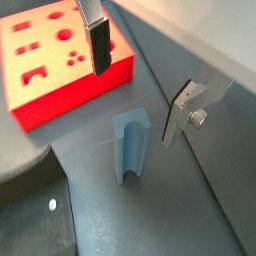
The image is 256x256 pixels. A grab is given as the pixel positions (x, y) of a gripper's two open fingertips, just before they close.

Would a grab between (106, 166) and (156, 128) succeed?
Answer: Yes

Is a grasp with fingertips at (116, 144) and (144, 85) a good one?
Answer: No

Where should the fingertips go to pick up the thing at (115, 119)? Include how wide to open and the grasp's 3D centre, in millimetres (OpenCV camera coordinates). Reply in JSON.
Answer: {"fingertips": [[111, 123], [153, 156]], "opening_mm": 63, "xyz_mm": [8, 10, 197]}

